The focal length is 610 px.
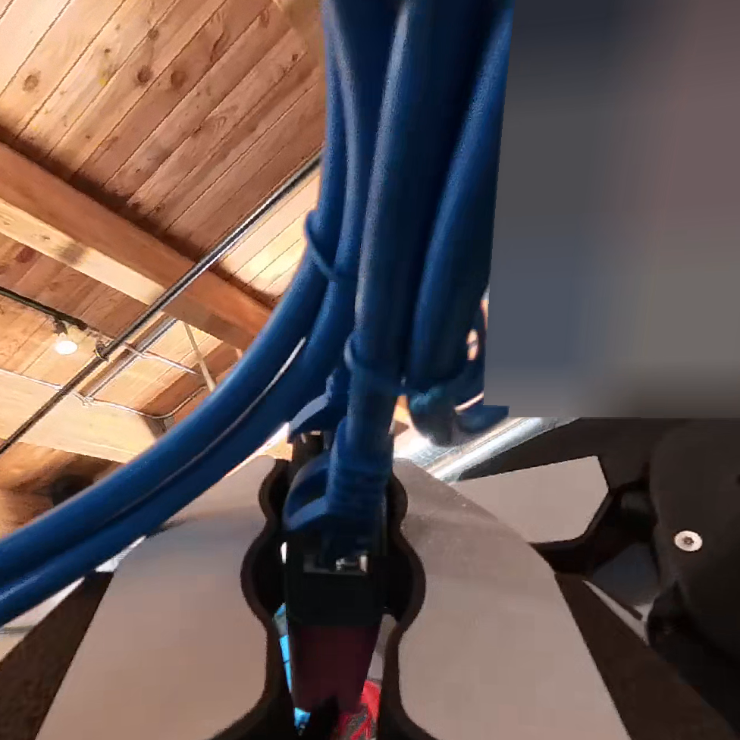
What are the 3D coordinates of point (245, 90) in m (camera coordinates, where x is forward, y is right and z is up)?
(2.865, -0.542, 1.107)

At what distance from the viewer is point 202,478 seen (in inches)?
3.64

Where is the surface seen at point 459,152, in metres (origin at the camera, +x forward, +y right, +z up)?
(0.066, 0.008, 0.019)

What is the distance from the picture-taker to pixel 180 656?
2.79 inches

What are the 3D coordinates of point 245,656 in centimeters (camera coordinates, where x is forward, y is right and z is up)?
(7.2, -1.6, -3.7)

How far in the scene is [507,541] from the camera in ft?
0.323

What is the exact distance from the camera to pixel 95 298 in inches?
131.64

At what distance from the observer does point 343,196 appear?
75 mm

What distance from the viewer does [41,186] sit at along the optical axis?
2.585 metres

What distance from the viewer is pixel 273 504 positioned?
4.45 inches

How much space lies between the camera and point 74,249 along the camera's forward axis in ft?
8.529

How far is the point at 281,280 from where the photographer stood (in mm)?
3864
